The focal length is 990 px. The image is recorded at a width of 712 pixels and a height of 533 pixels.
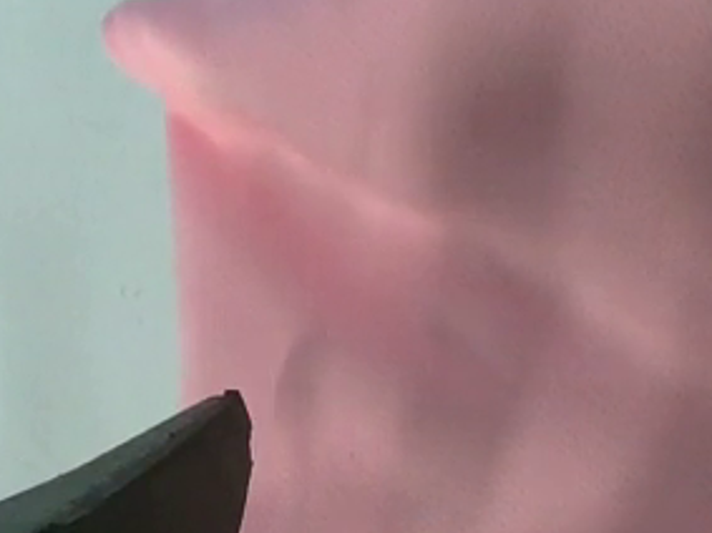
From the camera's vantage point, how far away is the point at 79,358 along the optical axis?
0.251 m

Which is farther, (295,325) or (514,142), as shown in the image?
(295,325)

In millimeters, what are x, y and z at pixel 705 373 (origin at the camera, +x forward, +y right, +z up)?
(143, 53, -16)

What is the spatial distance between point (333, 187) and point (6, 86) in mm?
115

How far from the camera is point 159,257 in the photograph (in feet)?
0.760

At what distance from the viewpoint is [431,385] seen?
16.2cm

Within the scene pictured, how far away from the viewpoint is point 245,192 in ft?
0.592

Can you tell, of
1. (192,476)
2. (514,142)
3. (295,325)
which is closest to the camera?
(192,476)

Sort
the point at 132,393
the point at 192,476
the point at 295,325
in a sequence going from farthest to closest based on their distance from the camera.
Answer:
the point at 132,393 → the point at 295,325 → the point at 192,476

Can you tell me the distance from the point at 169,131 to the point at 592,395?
90 mm

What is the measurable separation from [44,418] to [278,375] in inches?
4.29

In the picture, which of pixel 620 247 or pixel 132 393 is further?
pixel 132 393

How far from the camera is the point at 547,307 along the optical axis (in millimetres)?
154

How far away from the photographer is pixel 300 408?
0.564 feet

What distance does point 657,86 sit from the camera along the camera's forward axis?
0.140 metres

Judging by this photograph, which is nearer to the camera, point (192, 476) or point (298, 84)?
point (192, 476)

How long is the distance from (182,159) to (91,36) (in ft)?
0.208

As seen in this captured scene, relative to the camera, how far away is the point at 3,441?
271mm

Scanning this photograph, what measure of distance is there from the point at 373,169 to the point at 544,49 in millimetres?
35

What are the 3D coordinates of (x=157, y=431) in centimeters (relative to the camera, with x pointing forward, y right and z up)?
(13.2, -2.5, -2.1)

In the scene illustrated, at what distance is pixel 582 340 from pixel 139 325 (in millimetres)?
121

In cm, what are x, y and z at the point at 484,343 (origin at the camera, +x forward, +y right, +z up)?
(15.9, 2.1, -1.3)

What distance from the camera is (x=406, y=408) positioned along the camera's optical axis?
0.536 feet
